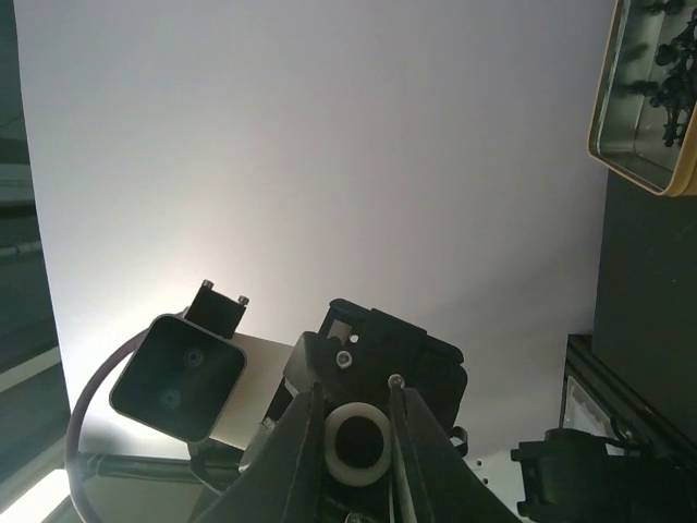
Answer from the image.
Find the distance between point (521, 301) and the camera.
69.5 centimeters from the camera.
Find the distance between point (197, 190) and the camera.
73.1 centimeters from the camera.
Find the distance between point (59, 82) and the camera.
72.6 centimeters from the camera.
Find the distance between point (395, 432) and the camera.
7.1 centimeters from the camera.
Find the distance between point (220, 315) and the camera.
19.8 centimeters from the camera.
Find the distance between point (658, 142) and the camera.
44.4 centimeters from the camera.
